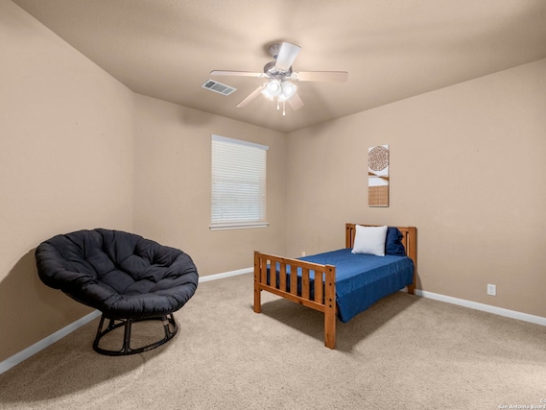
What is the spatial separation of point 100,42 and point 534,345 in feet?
14.2

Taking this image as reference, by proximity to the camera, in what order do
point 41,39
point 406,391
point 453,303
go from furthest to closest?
1. point 453,303
2. point 41,39
3. point 406,391

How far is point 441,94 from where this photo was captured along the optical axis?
310cm

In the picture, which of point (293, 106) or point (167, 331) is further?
point (293, 106)

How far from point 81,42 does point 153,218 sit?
76.4 inches

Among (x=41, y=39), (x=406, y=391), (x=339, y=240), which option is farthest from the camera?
(x=339, y=240)

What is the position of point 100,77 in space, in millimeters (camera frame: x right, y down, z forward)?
(-1721, -1273, 2675)

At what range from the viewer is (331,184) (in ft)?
13.9

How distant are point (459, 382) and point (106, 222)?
325 cm

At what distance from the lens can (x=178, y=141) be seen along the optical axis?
365 cm

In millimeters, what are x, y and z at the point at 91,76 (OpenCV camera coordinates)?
(-1726, -1225, 2556)

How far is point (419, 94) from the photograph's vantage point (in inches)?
128

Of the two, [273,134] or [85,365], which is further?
[273,134]

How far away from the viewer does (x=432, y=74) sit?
9.07ft

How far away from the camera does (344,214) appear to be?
406 cm

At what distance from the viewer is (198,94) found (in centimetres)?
329

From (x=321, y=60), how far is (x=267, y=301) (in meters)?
2.59

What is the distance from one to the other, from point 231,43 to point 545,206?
3.18 m

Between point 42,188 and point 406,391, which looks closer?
point 406,391

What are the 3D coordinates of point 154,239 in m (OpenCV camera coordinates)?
(-1.51, 0.44, 3.44)

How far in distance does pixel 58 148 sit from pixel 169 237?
5.52 ft

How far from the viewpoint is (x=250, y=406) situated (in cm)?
148

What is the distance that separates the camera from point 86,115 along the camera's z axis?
2.51 metres
